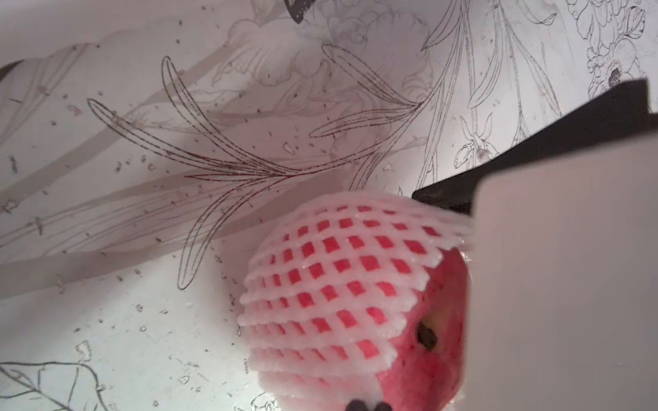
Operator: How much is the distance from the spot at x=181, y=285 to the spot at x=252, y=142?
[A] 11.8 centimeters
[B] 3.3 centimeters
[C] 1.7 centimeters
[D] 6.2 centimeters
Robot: D
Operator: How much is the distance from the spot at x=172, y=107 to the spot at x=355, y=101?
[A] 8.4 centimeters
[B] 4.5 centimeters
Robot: A
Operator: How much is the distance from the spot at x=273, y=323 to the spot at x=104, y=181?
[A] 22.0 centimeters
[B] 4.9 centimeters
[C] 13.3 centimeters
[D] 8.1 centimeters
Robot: D
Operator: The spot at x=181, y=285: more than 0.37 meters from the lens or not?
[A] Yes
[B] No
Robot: B
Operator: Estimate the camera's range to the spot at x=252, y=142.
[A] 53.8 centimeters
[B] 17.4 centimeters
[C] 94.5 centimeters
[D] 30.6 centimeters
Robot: B
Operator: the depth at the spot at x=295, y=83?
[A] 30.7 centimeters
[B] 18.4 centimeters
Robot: B
